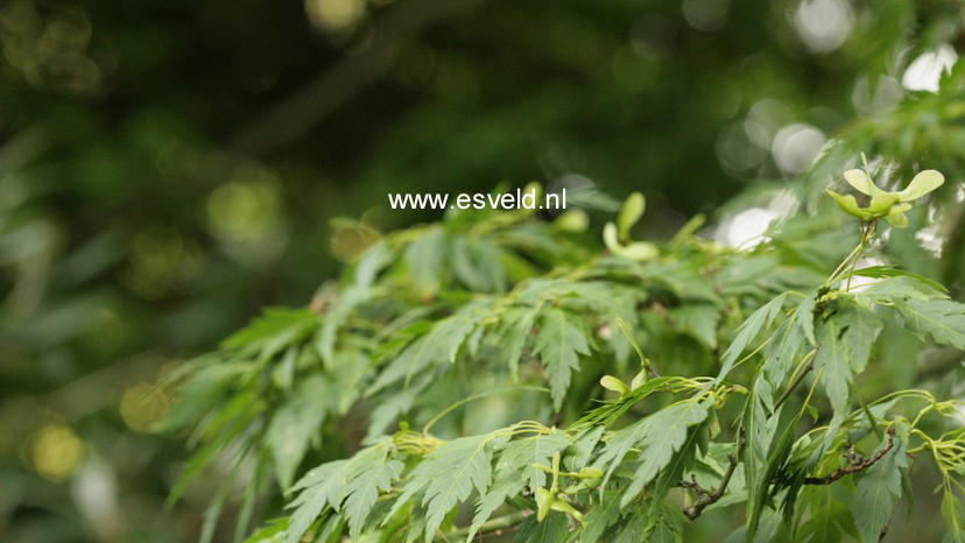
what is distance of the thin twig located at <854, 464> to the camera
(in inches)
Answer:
25.7 inches or so.
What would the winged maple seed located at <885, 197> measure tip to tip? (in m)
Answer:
close to 0.041 metres
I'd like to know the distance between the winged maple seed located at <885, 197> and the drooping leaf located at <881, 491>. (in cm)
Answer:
The distance is about 11.0 centimetres.
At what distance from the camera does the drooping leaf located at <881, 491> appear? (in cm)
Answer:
The drooping leaf located at <881, 491> sits about 64.1 centimetres away.
